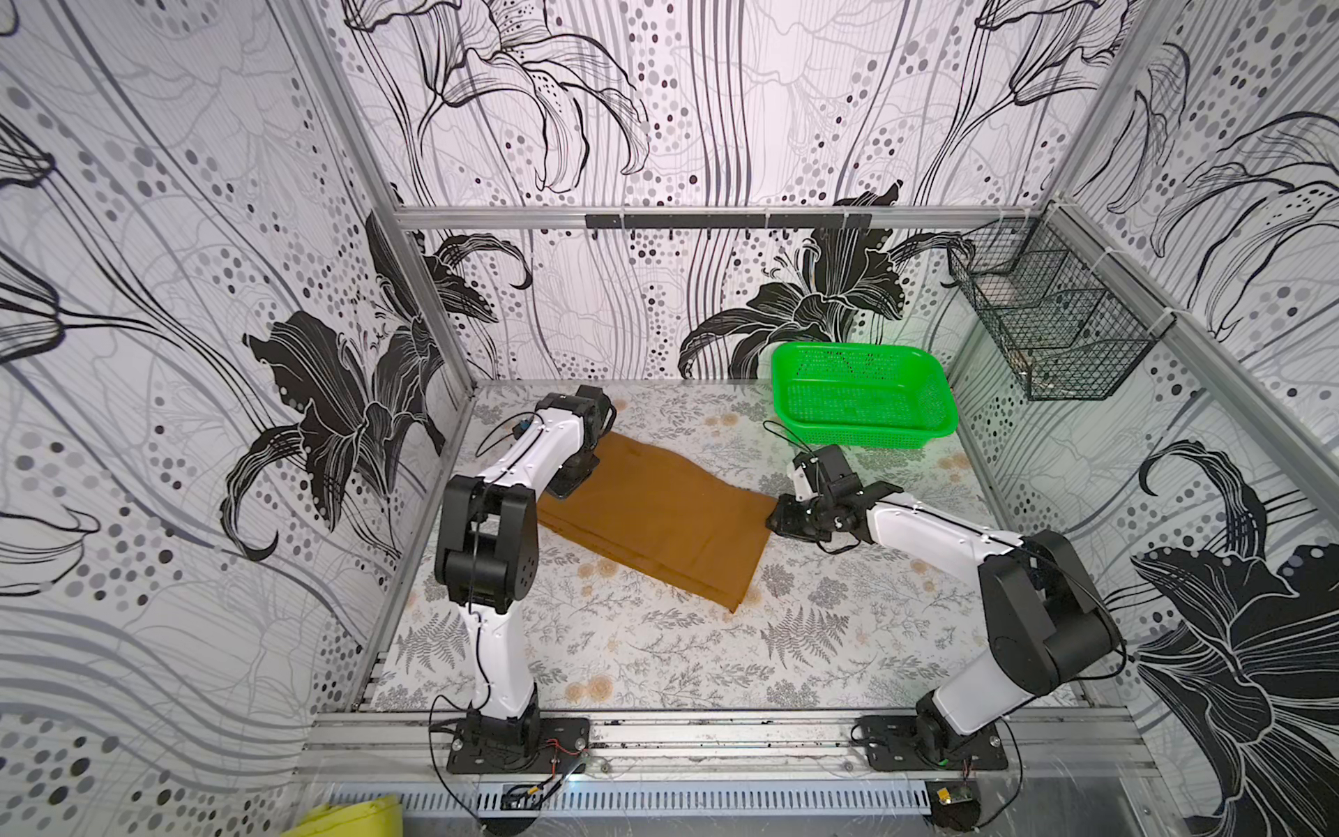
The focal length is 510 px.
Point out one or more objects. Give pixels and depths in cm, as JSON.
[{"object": "green plastic basket", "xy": [829, 395], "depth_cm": 121.1}]
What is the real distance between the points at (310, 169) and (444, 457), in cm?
60.5
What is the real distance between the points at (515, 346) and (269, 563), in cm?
64.8
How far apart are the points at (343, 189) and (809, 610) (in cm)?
104.4
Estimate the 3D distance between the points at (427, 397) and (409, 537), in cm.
29.7
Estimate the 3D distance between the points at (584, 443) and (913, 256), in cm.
77.6
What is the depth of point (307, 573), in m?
0.762
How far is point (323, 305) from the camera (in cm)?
77.6
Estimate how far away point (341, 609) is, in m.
0.841
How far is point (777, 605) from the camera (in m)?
0.891
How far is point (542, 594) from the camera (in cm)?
90.9
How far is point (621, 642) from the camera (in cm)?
85.5
